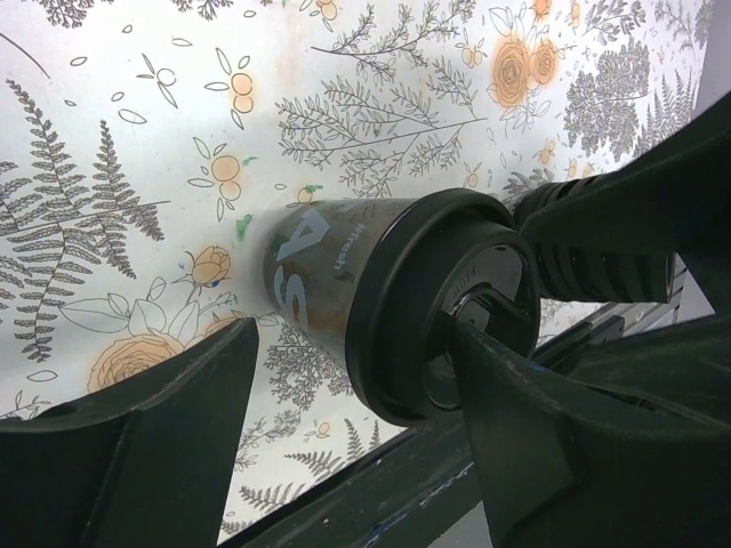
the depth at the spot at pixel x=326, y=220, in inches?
7.1 in

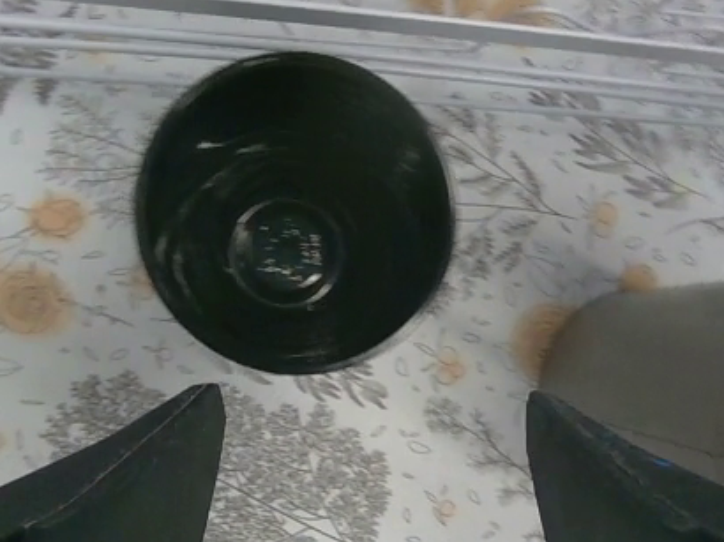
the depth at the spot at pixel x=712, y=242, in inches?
13.8 in

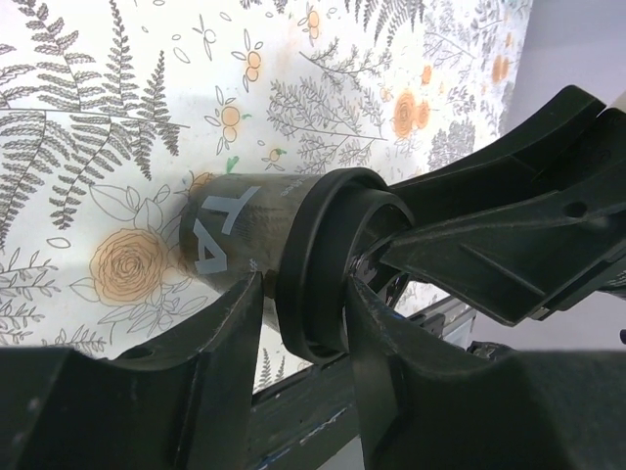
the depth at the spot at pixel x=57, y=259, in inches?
6.6 in

